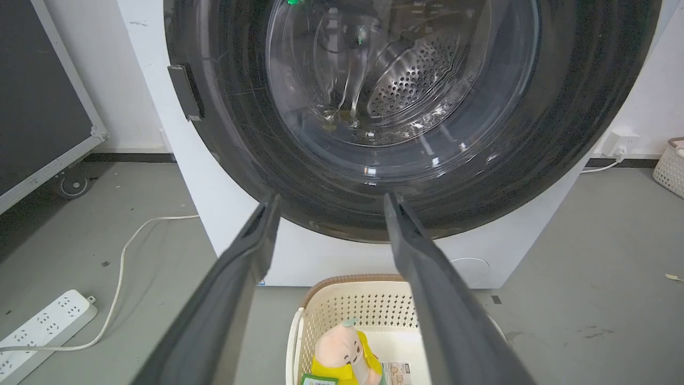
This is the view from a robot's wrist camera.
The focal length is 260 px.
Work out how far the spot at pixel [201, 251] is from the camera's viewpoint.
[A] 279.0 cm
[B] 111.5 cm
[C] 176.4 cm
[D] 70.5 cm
[D] 70.5 cm
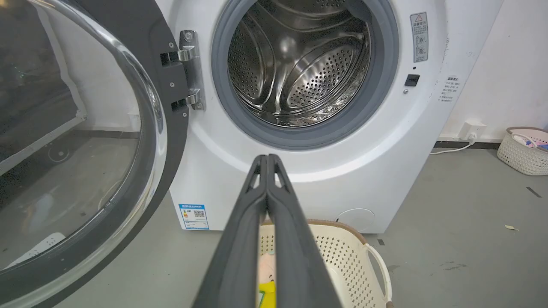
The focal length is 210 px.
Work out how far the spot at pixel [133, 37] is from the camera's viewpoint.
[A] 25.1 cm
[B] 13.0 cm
[A] 25.1 cm
